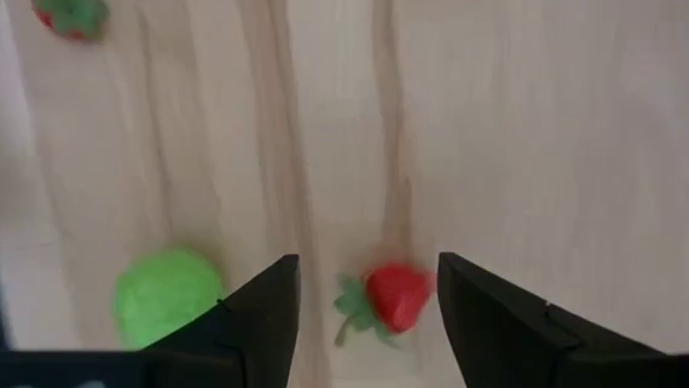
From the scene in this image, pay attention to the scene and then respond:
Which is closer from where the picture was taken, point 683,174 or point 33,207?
point 683,174

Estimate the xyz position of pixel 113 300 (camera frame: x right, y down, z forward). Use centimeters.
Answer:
(-12.5, 5.8, 20.5)

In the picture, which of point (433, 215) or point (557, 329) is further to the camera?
point (433, 215)

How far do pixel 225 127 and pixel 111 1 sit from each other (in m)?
0.080

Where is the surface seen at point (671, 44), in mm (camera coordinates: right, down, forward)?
(135, -62, 167)

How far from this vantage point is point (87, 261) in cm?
20.3

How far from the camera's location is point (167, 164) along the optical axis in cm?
19.2

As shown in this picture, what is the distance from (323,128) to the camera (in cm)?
18.3

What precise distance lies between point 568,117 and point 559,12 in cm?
4.4

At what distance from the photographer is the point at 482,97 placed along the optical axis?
176mm

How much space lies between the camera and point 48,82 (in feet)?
0.627

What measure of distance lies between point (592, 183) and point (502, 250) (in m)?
0.049

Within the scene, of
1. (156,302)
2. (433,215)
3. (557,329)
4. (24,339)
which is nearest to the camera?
(557,329)

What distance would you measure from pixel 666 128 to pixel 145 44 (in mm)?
237

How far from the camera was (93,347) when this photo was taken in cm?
21.0

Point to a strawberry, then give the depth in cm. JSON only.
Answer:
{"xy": [395, 294], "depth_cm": 17.3}

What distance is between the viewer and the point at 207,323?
65mm

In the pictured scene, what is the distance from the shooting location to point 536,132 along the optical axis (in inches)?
6.94
